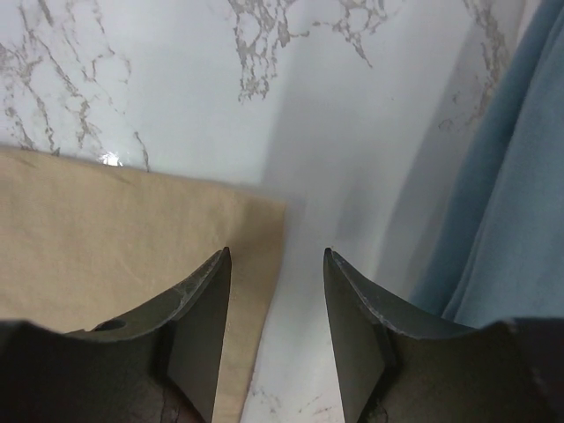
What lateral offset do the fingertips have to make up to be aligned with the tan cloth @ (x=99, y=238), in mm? It's 78mm to the left.
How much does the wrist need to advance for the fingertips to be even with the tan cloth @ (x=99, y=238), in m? Something like 0.009m.
